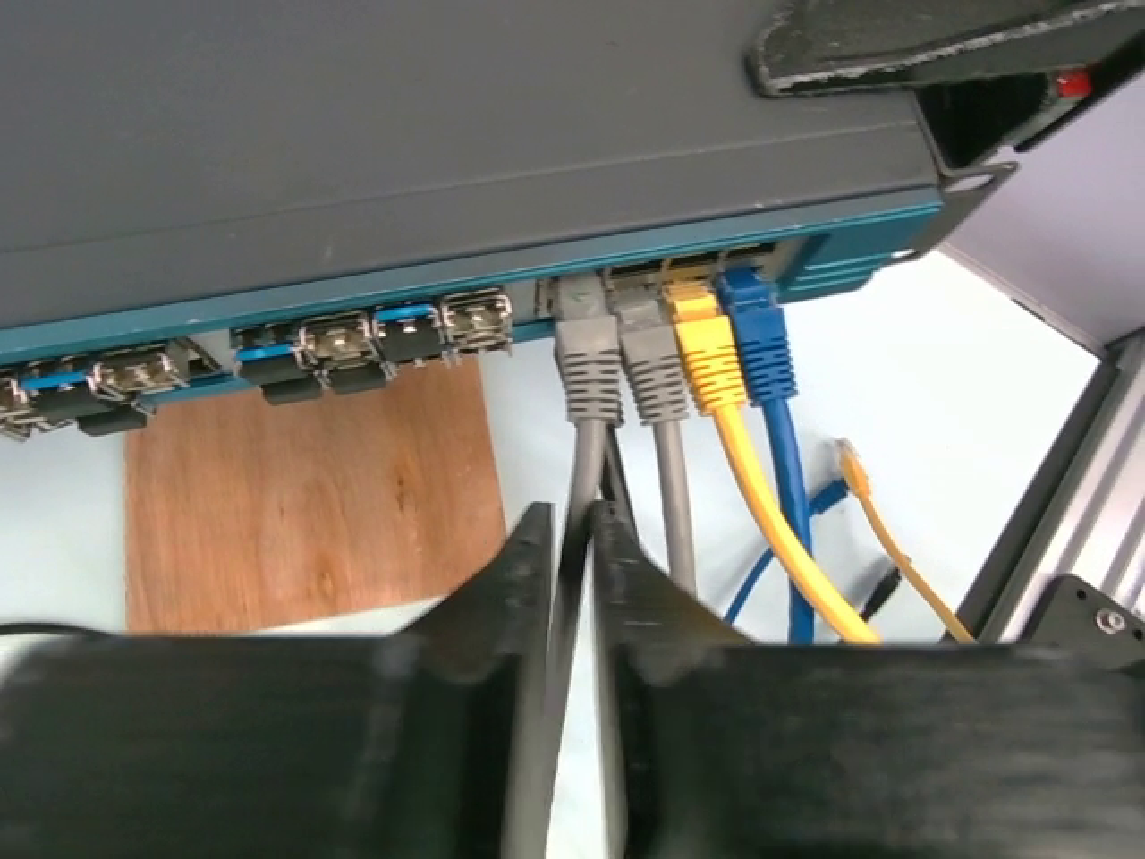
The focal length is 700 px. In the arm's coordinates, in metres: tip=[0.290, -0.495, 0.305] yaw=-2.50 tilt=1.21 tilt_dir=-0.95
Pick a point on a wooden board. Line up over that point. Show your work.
Wooden board: at (335, 505)
Going straight down, the gripper lands at: (546, 618)
Gap right in the picture: about -0.129 m
Gap up in the picture: about 0.065 m
Picture right, in the arm's axes = (cos(yaw), sin(yaw)) = (cos(-2.50), sin(-2.50)) = (-0.801, -0.598)
Picture up, in the arm's axes = (-sin(yaw), cos(yaw)) = (0.598, -0.801)
Move = gap right * picture right + gap up * picture up = -0.129 * (-0.801, -0.598) + 0.065 * (0.598, -0.801) = (0.142, 0.025) m
New position = tip + move = (0.290, -0.495) + (0.142, 0.025) = (0.432, -0.470) m
Length of the move = sqrt(0.142^2 + 0.025^2) = 0.144 m
Lined up to begin with (within 0.02 m)? 0.144 >= 0.02, so no
